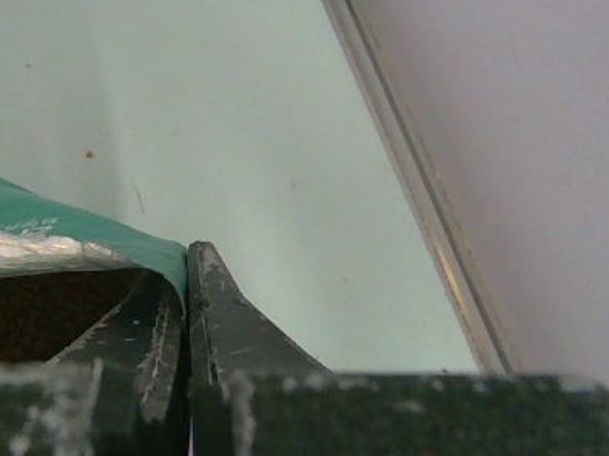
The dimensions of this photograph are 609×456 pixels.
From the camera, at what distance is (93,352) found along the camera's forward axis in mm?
83

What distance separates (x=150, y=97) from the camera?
1.935 ft

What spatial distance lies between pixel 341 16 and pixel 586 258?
1.178 feet

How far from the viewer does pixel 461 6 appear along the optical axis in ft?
2.100

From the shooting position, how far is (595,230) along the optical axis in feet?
1.837

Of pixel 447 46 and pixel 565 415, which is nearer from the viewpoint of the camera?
pixel 565 415

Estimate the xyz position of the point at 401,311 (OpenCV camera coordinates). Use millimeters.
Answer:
(79, 70, 591)

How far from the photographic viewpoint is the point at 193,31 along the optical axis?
0.637 meters

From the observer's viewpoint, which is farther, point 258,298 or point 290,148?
point 290,148

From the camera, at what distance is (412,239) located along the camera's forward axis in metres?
0.625

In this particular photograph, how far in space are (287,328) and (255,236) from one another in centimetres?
8.2

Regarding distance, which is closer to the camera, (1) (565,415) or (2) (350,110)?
(1) (565,415)

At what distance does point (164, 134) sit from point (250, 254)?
13.3 cm

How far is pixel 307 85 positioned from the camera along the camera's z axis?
657mm

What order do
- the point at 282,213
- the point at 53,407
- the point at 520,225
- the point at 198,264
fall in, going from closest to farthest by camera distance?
the point at 53,407
the point at 198,264
the point at 282,213
the point at 520,225

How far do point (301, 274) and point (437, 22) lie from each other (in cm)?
29.4

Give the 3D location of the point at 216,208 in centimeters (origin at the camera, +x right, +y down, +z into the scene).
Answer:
(-7.7, -1.7, 56.8)

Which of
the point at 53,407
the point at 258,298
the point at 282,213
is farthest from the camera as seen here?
the point at 282,213

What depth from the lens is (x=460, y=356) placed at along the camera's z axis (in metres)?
0.593

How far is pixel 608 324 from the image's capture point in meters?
0.568

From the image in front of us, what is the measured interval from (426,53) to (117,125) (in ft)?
1.069

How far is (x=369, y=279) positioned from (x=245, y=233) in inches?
4.47

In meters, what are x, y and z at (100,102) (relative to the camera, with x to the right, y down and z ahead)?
(-0.182, -0.112, 0.570)
